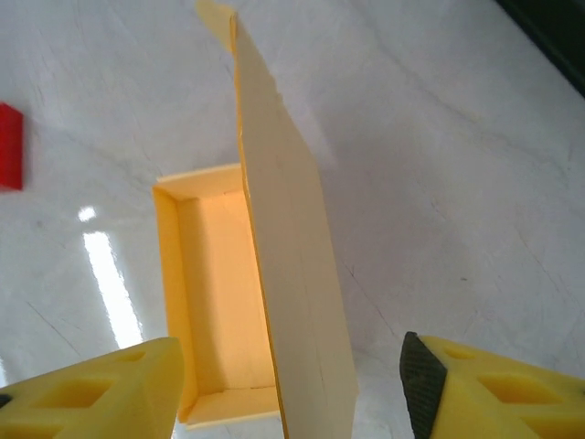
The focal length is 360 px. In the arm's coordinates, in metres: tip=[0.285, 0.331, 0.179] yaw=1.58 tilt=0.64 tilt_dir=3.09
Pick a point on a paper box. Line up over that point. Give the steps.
Paper box: at (254, 305)
Where the gripper would land: (282, 312)
Offset right in the image ≈ -0.020 m
Offset up in the image ≈ 0.004 m
Image right, in the arm's axes = (cos(yaw), sin(yaw)) = (cos(1.58), sin(1.58)) = (-0.009, 1.000)
Image up, in the arm's axes = (-sin(yaw), cos(yaw)) = (-1.000, -0.009)
Move = offset right × image right + offset up × image up = -0.020 × (-0.009, 1.000) + 0.004 × (-1.000, -0.009) = (-0.004, -0.020) m
Goal = tip + move = (0.285, 0.331) + (-0.004, -0.020) = (0.281, 0.311) m
Length of the move = √((-0.004)² + (-0.020)²) = 0.02040 m
Lined up before moving (within 0.02 m)? 0.02040 ≥ 0.02, so no
